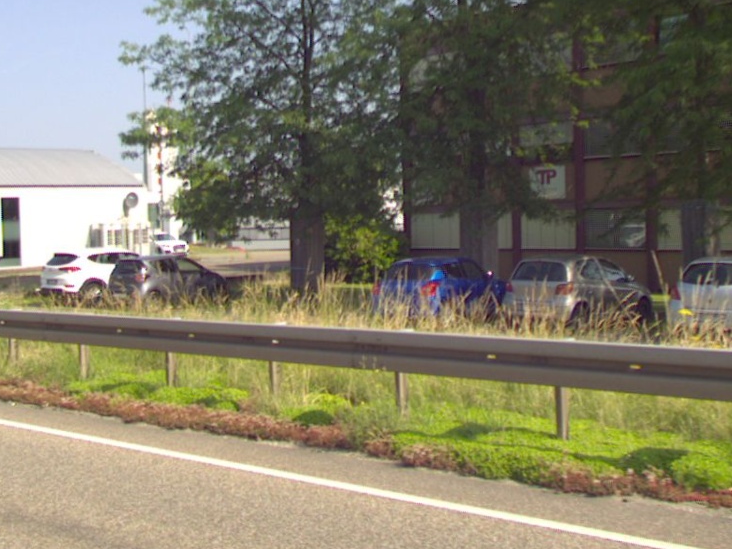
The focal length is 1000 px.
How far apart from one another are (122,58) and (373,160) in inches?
313

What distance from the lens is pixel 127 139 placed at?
29876mm

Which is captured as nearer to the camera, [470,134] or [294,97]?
[470,134]

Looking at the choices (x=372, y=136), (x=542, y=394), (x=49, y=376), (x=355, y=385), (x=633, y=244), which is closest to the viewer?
(x=542, y=394)

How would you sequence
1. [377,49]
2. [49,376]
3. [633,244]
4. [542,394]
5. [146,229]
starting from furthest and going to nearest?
[146,229]
[633,244]
[377,49]
[49,376]
[542,394]

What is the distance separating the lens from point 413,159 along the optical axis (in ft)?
79.8

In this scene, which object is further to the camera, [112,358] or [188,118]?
[188,118]

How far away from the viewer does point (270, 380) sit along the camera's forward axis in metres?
8.54

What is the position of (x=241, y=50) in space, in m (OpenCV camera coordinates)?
(-4.44, -7.73, 34.89)

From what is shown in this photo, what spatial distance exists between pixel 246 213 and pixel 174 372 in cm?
1833

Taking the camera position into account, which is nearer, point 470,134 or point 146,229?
point 470,134

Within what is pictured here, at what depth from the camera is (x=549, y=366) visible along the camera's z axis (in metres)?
6.70

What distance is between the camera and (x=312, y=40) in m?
32.3

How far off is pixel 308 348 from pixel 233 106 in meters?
20.7

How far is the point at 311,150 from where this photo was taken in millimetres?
28172

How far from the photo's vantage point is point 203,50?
97.2 feet

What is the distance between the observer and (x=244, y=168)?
2694 centimetres

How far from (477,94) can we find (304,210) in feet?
18.5

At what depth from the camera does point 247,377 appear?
9.65 meters

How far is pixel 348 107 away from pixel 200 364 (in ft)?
55.1

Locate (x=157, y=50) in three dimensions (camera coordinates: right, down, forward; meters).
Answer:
(-5.90, -6.14, 27.56)

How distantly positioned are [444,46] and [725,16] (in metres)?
6.95

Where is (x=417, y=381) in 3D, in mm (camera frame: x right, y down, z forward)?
(416, 879, 8619)
